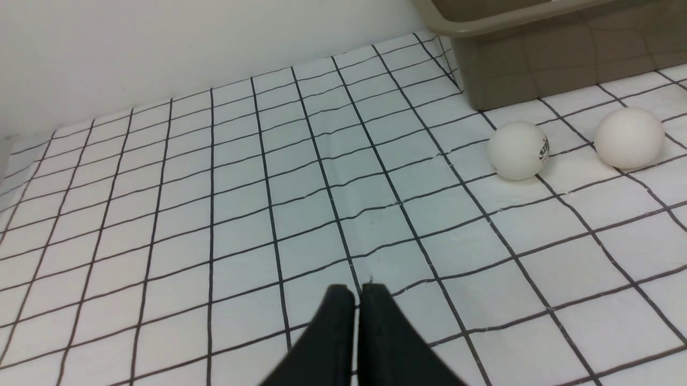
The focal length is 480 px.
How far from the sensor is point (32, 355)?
0.990 feet

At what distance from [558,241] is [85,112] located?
51.0cm

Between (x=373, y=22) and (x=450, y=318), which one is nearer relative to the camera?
(x=450, y=318)

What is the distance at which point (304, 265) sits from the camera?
0.314 metres

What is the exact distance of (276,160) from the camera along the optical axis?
41.2cm

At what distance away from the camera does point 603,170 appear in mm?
334

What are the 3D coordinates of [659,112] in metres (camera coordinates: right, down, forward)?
(0.239, -0.066, 0.370)

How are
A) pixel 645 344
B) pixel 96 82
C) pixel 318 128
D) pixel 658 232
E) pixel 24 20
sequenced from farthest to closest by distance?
pixel 96 82 → pixel 24 20 → pixel 318 128 → pixel 658 232 → pixel 645 344

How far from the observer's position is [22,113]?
0.541 metres

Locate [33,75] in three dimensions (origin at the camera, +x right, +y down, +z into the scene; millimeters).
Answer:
(-332, -132, 518)

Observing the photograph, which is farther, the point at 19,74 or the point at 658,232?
the point at 19,74

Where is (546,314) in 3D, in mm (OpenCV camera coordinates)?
(108, 62, 260)

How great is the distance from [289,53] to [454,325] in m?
0.389

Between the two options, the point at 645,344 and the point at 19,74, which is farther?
the point at 19,74

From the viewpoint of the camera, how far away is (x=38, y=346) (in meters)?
0.306

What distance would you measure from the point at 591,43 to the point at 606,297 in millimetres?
209

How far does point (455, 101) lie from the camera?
43.3 centimetres

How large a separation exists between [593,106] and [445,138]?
120 millimetres

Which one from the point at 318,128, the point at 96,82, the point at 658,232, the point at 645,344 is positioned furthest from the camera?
the point at 96,82

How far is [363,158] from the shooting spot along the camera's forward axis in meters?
0.392

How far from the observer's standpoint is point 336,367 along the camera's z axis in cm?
7.8

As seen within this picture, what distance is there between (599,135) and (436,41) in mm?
251

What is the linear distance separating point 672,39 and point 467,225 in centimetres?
23.4
